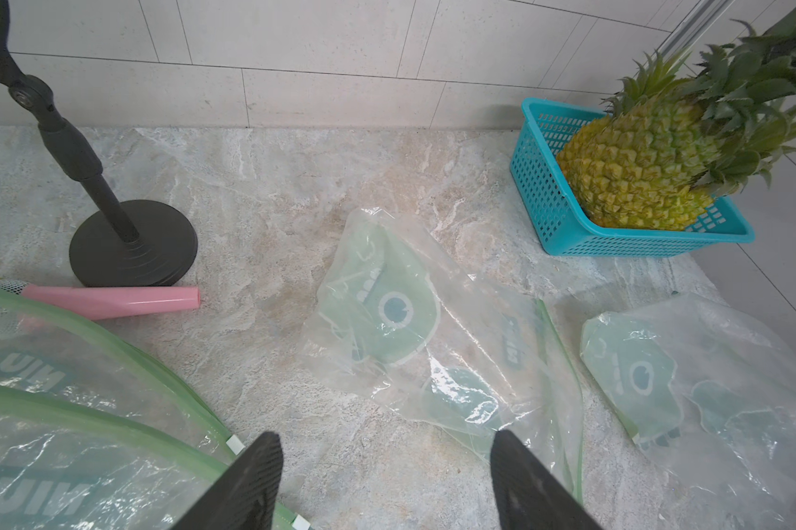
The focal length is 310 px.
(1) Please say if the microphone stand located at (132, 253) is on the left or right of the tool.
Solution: From the hand's current position, the microphone stand located at (132, 253) is to the left.
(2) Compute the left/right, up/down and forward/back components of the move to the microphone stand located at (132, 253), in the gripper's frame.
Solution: The hand-frame displacement from the fingertips to the microphone stand located at (132, 253) is 264 mm left, 51 mm down and 231 mm forward.
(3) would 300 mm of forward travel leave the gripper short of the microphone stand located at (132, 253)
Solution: No
